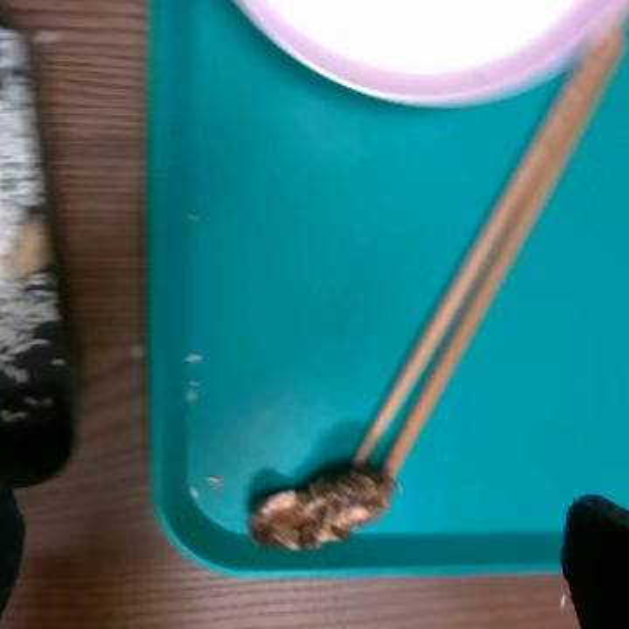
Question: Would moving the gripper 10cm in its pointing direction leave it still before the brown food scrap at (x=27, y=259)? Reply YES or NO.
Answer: YES

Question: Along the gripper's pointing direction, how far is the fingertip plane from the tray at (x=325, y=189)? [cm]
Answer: Something like 17.2cm.

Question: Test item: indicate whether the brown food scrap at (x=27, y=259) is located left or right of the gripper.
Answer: Should be left.

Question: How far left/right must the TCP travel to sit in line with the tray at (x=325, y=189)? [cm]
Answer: Roughly 1.3cm right for the tray at (x=325, y=189).

